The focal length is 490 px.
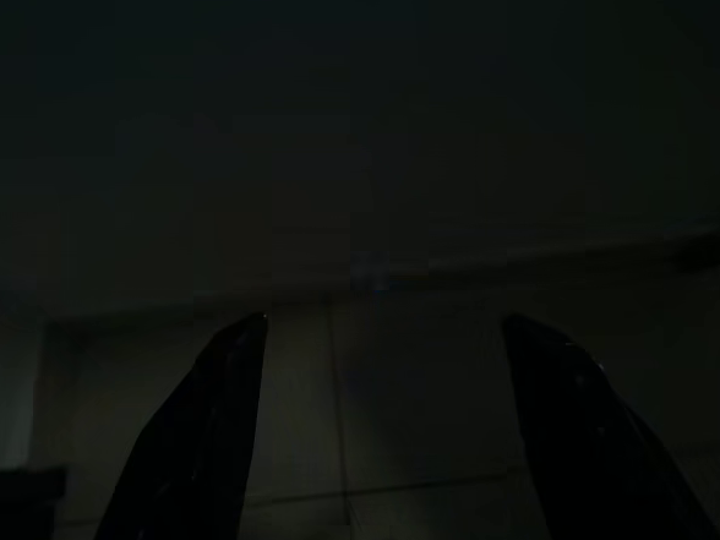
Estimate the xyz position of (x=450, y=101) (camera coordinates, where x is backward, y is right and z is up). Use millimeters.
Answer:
(-353, 65, 122)

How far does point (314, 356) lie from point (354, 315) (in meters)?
0.087

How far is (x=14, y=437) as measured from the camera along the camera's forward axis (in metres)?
0.581

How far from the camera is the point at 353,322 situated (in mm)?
736

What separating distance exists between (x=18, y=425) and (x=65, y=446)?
0.097 metres

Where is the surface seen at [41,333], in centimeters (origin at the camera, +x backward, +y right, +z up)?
(-64.9, -43.4, -8.7)

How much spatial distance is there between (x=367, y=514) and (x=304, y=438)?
129 mm

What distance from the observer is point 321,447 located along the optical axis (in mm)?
669

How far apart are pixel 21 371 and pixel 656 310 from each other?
92.7cm

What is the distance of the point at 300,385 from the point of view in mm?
703

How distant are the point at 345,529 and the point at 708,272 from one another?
0.699 m

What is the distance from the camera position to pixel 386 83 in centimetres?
32.8

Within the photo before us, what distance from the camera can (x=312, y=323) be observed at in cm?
73.7

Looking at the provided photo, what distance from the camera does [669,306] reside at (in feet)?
2.583

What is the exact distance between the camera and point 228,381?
80 mm

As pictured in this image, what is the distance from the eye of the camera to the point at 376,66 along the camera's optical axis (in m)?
0.313

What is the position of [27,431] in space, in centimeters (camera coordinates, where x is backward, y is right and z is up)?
(-60.2, -42.1, -20.5)
